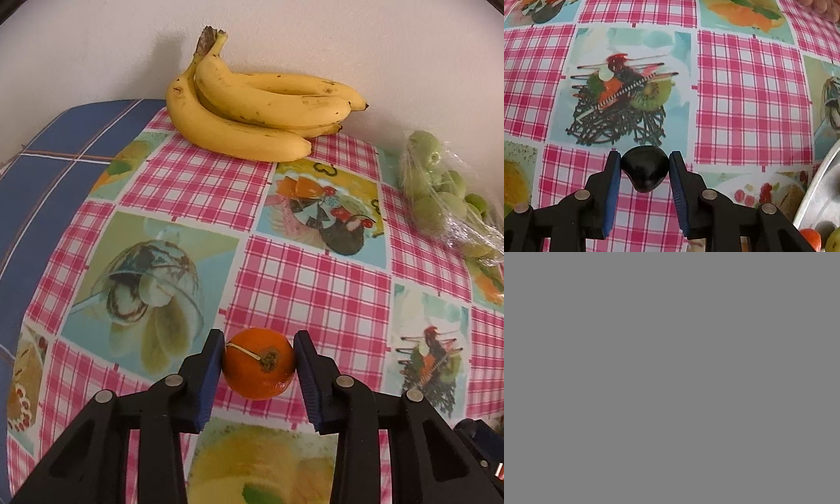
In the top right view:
Could you tell me the width of the dark plum located at (645,169)? Report lengths in centimeters.
Answer:
2.5 centimeters.
depth from camera for the dark plum located at (645,169)
Report lengths in centimeters.
Answer:
10.6 centimeters.
